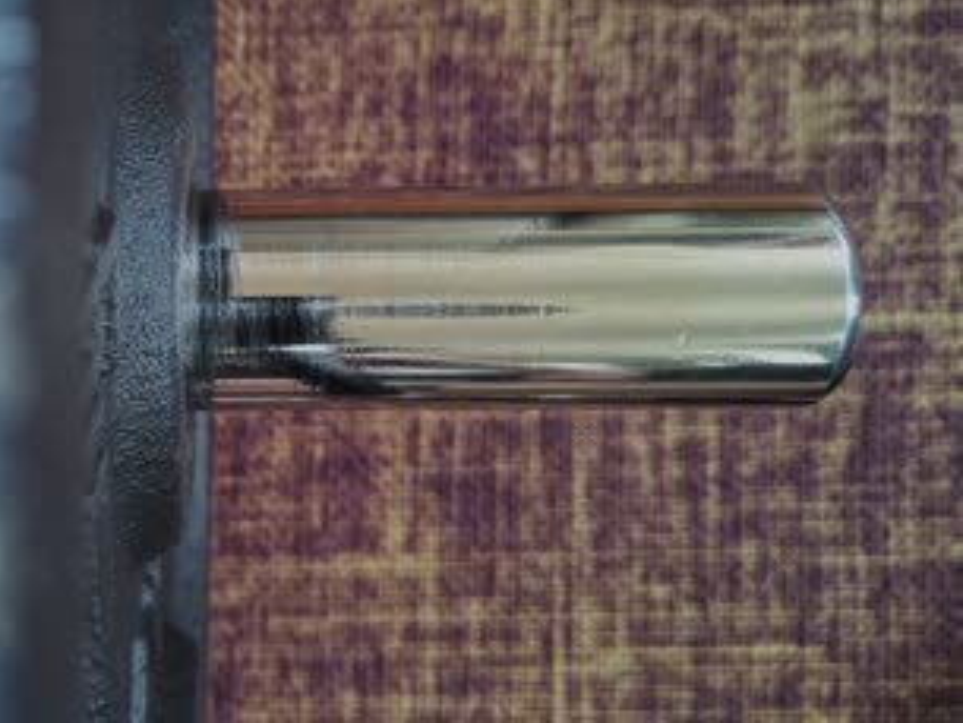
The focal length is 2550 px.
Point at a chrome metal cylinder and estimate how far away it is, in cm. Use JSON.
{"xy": [532, 298], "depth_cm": 11.6}
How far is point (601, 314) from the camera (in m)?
0.12
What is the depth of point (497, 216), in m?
0.12
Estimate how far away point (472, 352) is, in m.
0.12
